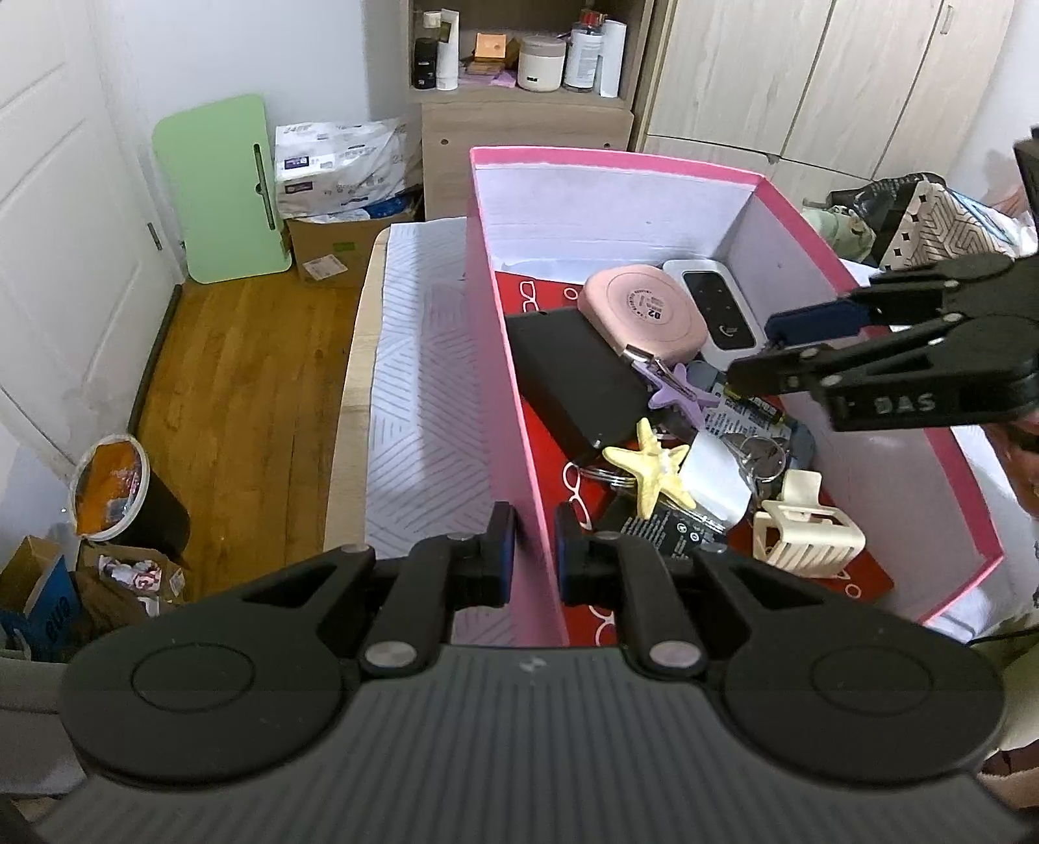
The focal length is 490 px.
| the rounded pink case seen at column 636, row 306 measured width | 0.077 meters |
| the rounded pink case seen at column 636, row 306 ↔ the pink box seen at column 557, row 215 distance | 0.082 meters |
